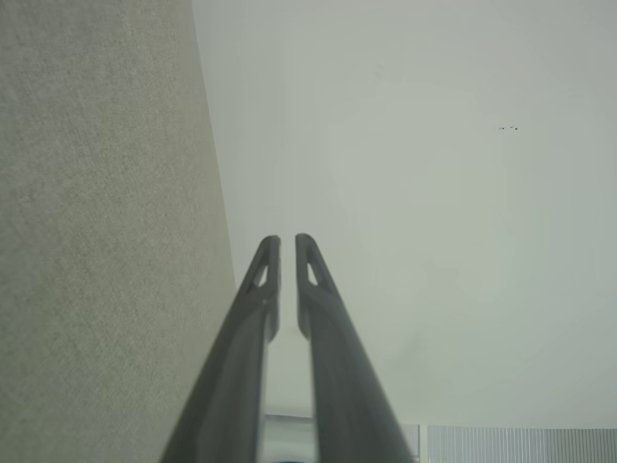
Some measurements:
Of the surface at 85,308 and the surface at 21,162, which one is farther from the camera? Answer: the surface at 85,308
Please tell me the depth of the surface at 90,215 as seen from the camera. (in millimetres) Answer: ~167 mm
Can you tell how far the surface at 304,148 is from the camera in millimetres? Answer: ~542 mm
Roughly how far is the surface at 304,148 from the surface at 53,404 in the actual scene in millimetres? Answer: ~469 mm
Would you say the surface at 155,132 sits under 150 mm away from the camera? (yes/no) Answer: no
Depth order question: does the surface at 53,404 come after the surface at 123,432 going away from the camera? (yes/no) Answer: no
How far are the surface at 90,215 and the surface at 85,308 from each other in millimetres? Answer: ~51 mm
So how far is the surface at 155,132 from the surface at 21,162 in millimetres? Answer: ~105 mm
